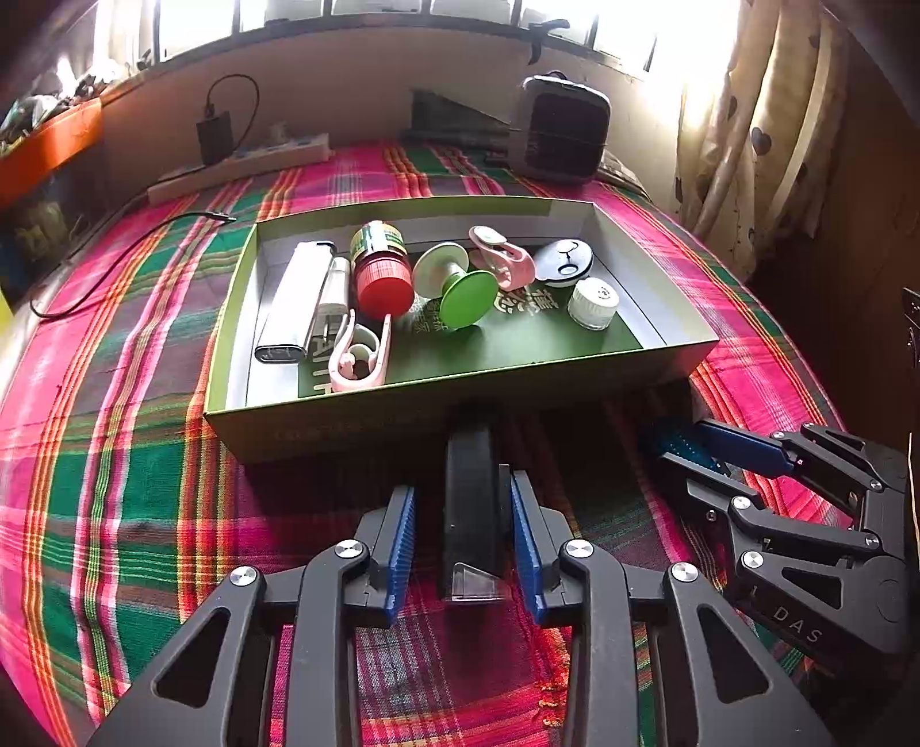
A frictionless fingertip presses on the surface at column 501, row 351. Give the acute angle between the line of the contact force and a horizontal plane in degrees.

89°.

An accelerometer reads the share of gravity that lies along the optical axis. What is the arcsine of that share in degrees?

50°.

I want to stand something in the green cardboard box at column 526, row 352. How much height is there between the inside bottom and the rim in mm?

35 mm.

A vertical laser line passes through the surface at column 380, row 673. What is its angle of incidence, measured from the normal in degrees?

0°.

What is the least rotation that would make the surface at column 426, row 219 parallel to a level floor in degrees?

79°.

